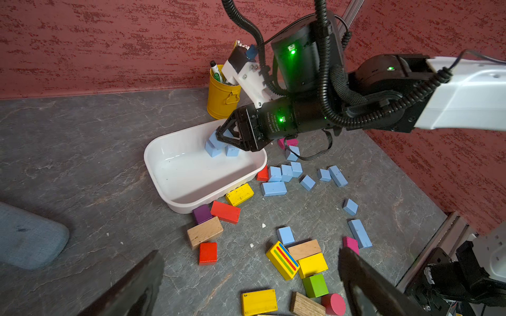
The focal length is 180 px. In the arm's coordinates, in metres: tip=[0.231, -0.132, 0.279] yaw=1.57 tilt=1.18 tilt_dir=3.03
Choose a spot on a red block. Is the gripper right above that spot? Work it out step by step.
Red block: at (227, 212)
Spot straight below the gripper: (208, 296)
Error right in the image ~ 0.018 m
Error up in the image ~ 0.132 m
Image right, in the arm's axes = (cos(yaw), sin(yaw)) = (cos(1.57), sin(1.57)) = (0.001, 1.000)
Image up, in the arm's axes = (-sin(yaw), cos(yaw)) = (-1.000, 0.001)
Move = error right * image right + error up * image up = 0.018 * (0.001, 1.000) + 0.132 * (-1.000, 0.001) = (-0.132, 0.018) m
Goal = tip + move = (0.231, -0.132) + (-0.132, 0.018) = (0.099, -0.114) m
Distance to move = sqrt((-0.132)**2 + 0.018**2) = 0.133 m
Lined up (within 0.02 m)? 0.133 >= 0.02, so no
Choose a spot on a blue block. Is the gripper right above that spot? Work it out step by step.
Blue block: at (357, 228)
Spot straight below the gripper: (208, 296)
Error right in the image ~ 0.340 m
Error up in the image ~ 0.129 m
Image right, in the arm's axes = (cos(yaw), sin(yaw)) = (cos(1.57), sin(1.57)) = (0.001, 1.000)
Image up, in the arm's axes = (-sin(yaw), cos(yaw)) = (-1.000, 0.001)
Move = error right * image right + error up * image up = 0.340 * (0.001, 1.000) + 0.129 * (-1.000, 0.001) = (-0.129, 0.340) m
Goal = tip + move = (0.231, -0.132) + (-0.129, 0.340) = (0.102, 0.208) m
Distance to move = sqrt((-0.129)**2 + 0.340**2) = 0.364 m
Lined up (within 0.02 m)? 0.364 >= 0.02, so no
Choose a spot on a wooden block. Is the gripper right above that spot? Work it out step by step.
Wooden block: at (206, 232)
Spot straight below the gripper: (208, 296)
Error right in the image ~ -0.020 m
Error up in the image ~ 0.087 m
Image right, in the arm's axes = (cos(yaw), sin(yaw)) = (cos(1.57), sin(1.57)) = (0.001, 1.000)
Image up, in the arm's axes = (-sin(yaw), cos(yaw)) = (-1.000, 0.001)
Move = error right * image right + error up * image up = -0.020 * (0.001, 1.000) + 0.087 * (-1.000, 0.001) = (-0.087, -0.020) m
Goal = tip + move = (0.231, -0.132) + (-0.087, -0.020) = (0.144, -0.152) m
Distance to move = sqrt((-0.087)**2 + (-0.020)**2) = 0.089 m
Lined up (within 0.02 m)? 0.089 >= 0.02, so no
